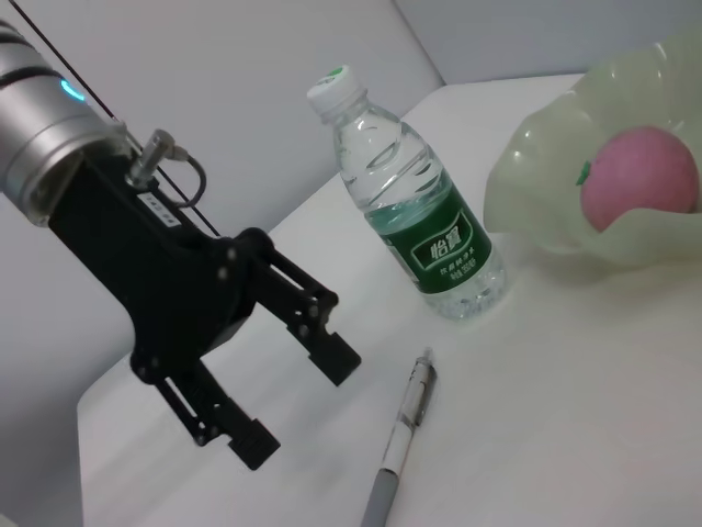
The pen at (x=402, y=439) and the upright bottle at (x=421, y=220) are 13.0 cm apart.
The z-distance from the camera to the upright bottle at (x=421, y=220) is 40.4 cm.
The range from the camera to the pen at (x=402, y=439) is 38.3 cm.
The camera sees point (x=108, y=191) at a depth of 30.4 cm.
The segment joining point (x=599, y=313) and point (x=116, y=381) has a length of 55.4 cm.
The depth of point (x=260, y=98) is 80.0 cm.
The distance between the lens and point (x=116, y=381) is 74.3 cm.
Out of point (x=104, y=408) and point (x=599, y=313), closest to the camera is point (x=599, y=313).
